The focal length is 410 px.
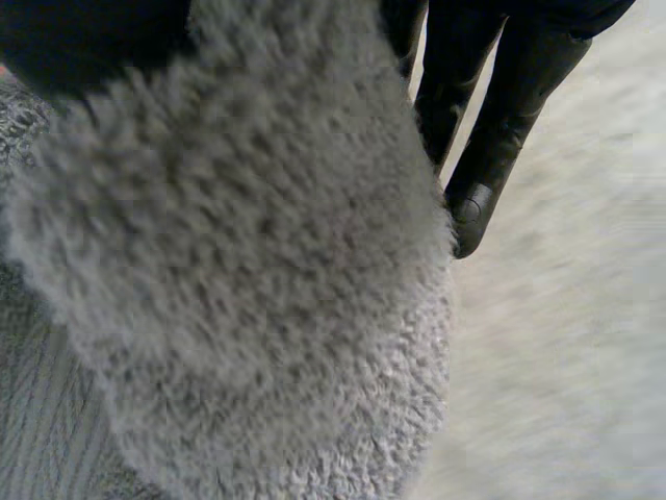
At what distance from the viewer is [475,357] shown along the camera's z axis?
484 millimetres

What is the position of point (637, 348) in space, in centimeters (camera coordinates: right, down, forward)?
(33.5, 11.1, 44.2)

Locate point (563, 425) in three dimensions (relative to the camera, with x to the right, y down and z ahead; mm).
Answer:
(255, 195, 443)

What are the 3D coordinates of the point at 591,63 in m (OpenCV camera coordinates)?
(0.345, -0.242, 0.534)

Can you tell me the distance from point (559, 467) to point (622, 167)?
0.354 metres

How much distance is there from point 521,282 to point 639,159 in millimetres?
205

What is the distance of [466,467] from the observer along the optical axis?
0.457m

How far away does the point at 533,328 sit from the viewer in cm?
47.4

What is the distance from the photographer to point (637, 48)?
523 millimetres

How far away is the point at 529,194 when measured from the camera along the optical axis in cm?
51.4

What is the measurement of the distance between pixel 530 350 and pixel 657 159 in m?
0.274

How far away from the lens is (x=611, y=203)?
1.591 ft

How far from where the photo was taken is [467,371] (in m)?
0.482

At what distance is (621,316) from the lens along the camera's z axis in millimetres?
453

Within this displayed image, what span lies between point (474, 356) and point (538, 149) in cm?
27.7

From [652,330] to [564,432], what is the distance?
0.147 m

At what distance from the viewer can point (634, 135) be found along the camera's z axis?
49.8 cm

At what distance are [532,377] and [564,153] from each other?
27.9 cm
